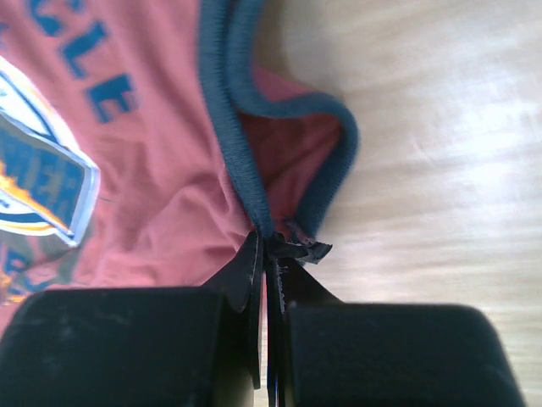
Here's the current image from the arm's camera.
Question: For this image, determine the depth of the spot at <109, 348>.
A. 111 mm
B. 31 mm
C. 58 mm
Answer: B. 31 mm

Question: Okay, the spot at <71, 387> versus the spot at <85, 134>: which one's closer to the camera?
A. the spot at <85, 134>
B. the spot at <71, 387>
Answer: B. the spot at <71, 387>

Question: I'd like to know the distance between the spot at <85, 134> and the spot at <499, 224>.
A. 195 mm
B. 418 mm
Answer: A. 195 mm

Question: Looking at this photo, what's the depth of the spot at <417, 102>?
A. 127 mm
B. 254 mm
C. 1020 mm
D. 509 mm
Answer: A. 127 mm

